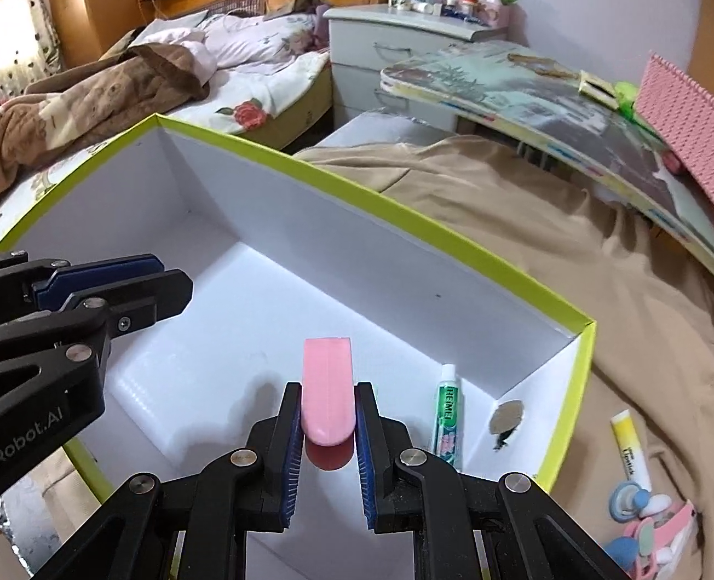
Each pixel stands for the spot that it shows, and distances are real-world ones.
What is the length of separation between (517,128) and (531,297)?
0.226m

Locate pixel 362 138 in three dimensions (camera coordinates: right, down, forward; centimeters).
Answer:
(0.8, -16.9, 35.2)

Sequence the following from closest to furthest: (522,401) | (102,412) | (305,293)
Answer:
(102,412) → (522,401) → (305,293)

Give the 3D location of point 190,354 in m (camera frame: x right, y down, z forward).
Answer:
(-0.101, 0.038, 0.185)

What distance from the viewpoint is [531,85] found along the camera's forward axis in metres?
0.353

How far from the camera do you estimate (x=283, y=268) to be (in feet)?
0.734

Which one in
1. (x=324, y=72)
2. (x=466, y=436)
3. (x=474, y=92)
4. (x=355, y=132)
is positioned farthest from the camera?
(x=324, y=72)

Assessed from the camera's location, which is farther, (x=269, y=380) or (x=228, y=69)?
(x=228, y=69)

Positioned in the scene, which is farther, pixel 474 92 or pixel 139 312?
pixel 474 92

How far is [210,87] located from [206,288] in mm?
844

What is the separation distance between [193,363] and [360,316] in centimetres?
10.7

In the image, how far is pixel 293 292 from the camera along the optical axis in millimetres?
214

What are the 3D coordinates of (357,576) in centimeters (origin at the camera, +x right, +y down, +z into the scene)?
(0.4, 14.1, 12.2)

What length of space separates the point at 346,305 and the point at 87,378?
0.162m

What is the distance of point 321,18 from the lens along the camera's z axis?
0.837 metres

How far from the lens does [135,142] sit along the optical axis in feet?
0.565

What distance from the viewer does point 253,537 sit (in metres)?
0.131

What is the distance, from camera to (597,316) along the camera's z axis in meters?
0.221

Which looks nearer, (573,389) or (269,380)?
(573,389)

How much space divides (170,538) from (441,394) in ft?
0.492

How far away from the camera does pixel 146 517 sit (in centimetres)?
4.9

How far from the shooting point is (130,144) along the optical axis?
169 mm

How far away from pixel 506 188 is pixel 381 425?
0.292m
